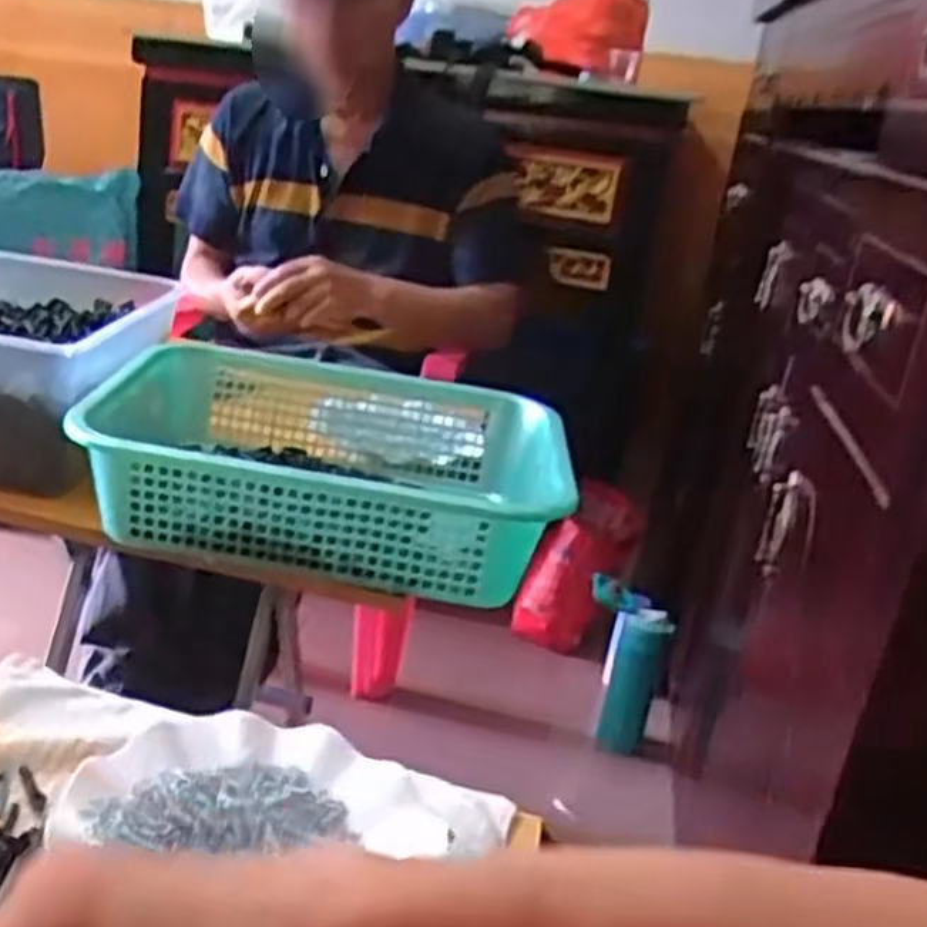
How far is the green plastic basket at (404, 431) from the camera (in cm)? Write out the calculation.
Opposite edges: (62, 424), (570, 513)
Real size ≈ 44.8 cm
Size in pixels = √((570 − 62)² + (513 − 424)²) = 516 px
Focal length ≈ 1060 px
Distance = focal length × real size / size in pixels = 1060 × 44.8 / 516 = 92.0 cm
